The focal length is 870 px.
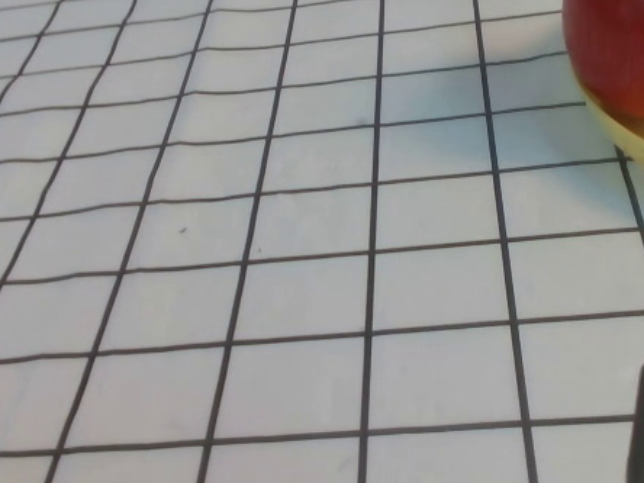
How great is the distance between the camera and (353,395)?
0.898 ft

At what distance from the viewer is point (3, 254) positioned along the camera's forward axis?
0.362m

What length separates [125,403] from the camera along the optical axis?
0.291m

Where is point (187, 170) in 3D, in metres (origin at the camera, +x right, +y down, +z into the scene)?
(-0.058, -0.031, 0.381)

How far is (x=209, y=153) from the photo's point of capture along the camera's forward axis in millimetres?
388

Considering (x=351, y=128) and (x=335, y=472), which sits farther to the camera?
(x=351, y=128)

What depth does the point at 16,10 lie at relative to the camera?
53.3 centimetres

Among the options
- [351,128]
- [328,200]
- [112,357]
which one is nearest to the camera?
[112,357]

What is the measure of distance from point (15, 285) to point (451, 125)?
0.186m

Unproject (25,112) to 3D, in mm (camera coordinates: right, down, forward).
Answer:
(-146, -64, 444)

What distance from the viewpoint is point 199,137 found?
39.7 centimetres

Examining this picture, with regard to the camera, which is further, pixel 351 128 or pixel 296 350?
pixel 351 128

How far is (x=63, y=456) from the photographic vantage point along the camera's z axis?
0.919 feet

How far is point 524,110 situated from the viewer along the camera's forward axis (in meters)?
0.365

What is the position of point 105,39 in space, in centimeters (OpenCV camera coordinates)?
(-11.7, -10.9, 48.4)

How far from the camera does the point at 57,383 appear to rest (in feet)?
0.997

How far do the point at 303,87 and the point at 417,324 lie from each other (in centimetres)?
16.2

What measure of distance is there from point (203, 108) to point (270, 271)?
123 mm

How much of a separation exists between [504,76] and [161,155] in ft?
0.512

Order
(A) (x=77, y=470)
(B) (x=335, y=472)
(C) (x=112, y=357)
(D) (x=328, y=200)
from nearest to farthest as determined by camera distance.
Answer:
1. (B) (x=335, y=472)
2. (A) (x=77, y=470)
3. (C) (x=112, y=357)
4. (D) (x=328, y=200)

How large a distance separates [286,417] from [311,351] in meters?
0.026

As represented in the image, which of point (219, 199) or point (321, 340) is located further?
point (219, 199)

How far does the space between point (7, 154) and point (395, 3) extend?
20.4 cm
